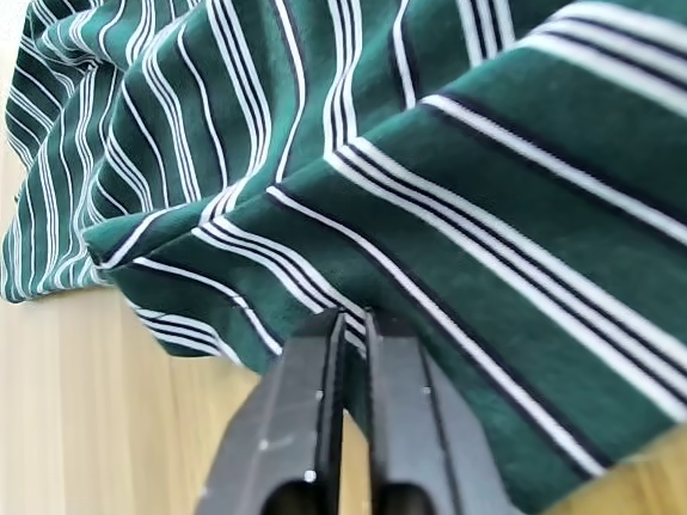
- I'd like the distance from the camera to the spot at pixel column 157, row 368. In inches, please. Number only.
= 6.4
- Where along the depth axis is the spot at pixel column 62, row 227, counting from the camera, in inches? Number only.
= 8.6
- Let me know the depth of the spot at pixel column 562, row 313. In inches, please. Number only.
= 2.9
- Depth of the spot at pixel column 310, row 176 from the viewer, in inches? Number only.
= 3.6
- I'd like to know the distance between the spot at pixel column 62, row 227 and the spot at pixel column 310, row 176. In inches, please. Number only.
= 8.0
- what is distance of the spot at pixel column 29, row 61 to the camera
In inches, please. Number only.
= 9.8
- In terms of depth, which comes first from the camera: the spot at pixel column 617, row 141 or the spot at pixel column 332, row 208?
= spot at pixel column 617, row 141
